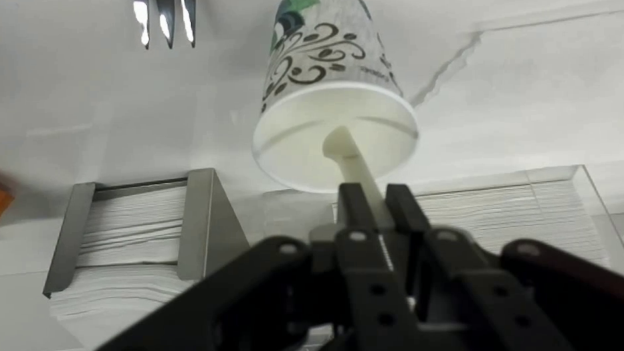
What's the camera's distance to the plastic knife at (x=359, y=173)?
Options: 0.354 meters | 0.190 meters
0.190 meters
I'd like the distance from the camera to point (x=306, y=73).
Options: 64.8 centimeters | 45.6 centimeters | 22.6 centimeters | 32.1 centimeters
22.6 centimeters
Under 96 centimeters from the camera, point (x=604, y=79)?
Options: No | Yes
Yes
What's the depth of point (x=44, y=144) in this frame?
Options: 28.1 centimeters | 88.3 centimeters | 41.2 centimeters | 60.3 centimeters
41.2 centimeters
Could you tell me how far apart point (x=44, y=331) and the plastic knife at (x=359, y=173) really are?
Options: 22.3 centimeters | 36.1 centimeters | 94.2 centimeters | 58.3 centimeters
58.3 centimeters
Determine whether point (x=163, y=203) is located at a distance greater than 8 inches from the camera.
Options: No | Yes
Yes
